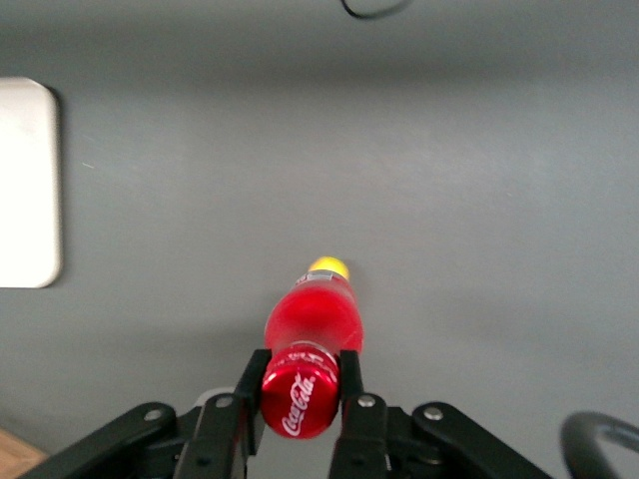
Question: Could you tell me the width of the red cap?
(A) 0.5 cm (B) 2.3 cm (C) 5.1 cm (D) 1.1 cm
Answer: (B)

